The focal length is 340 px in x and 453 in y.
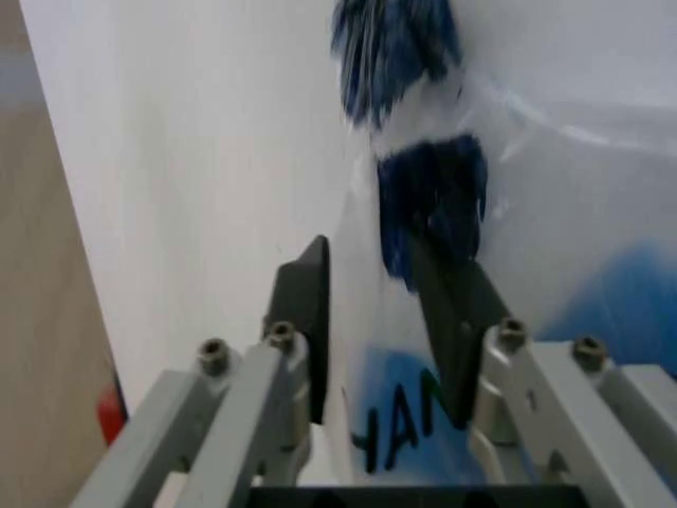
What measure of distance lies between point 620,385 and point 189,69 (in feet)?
0.972

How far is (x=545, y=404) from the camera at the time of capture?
6.9 cm

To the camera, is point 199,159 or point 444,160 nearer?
point 444,160

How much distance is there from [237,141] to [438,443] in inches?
7.57

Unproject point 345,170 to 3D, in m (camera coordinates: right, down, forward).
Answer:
(0.006, -0.034, 0.180)

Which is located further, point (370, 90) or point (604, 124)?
point (370, 90)

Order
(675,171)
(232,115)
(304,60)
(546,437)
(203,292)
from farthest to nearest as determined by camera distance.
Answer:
(203,292) > (232,115) > (304,60) > (675,171) > (546,437)

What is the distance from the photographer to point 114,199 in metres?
0.491

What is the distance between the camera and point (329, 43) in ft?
0.567

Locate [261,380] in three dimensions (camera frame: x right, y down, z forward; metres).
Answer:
(-0.016, 0.020, 0.074)

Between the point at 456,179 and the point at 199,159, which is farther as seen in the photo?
the point at 199,159

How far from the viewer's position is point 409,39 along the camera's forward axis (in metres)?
0.124

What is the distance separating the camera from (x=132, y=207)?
17.30 inches

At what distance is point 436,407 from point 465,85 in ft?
0.344

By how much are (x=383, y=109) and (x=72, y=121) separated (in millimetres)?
665

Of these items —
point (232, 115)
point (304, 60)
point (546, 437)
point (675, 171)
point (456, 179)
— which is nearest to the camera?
point (546, 437)

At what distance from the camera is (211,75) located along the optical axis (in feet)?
0.828

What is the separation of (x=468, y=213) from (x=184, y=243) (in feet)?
0.957

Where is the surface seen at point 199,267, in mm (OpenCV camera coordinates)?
(-129, 7, 327)

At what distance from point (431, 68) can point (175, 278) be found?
0.335 m

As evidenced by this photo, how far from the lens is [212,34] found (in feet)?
0.793

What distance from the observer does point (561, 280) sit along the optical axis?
0.118 meters

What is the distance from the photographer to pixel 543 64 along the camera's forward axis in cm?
11.2
